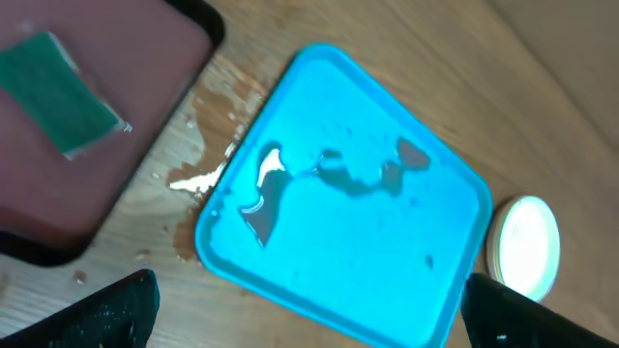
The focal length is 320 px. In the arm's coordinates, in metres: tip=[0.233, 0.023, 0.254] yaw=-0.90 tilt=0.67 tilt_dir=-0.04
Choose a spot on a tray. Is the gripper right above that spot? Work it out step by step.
Tray: pixel (344, 217)
Going straight down, the gripper lands at: (193, 211)
Offset right in the picture: about 0.186 m
Offset up in the picture: about -0.011 m
Picture right, in the arm's axes = (cos(yaw), sin(yaw)) = (cos(-0.90), sin(-0.90)) = (0.622, -0.783)
Picture up, in the arm's axes = (-sin(yaw), cos(yaw)) = (0.783, 0.622)
Move = offset right * picture right + offset up * picture up = 0.186 * (0.622, -0.783) + (-0.011) * (0.783, 0.622) = (0.107, -0.152) m
Target = tip + move = (0.233, 0.023) + (0.107, -0.152) = (0.340, -0.129) m
Length of the move = sqrt(0.107^2 + (-0.152)^2) = 0.186 m
Lined up (within 0.02 m)? 0.186 >= 0.02, so no
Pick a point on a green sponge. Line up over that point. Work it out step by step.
Green sponge: pixel (75, 120)
Going straight down, the gripper lands at: (193, 211)
Offset right in the picture: about -0.100 m
Offset up in the picture: about 0.082 m
Picture right, in the arm's axes = (cos(yaw), sin(yaw)) = (cos(-0.90), sin(-0.90)) = (0.622, -0.783)
Picture up, in the arm's axes = (-sin(yaw), cos(yaw)) = (0.783, 0.622)
Move = offset right * picture right + offset up * picture up = -0.100 * (0.622, -0.783) + 0.082 * (0.783, 0.622) = (0.002, 0.129) m
Target = tip + move = (0.233, 0.023) + (0.002, 0.129) = (0.235, 0.152) m
Length of the move = sqrt(0.002^2 + 0.129^2) = 0.129 m
Lined up already (within 0.02 m)? 0.129 >= 0.02, so no
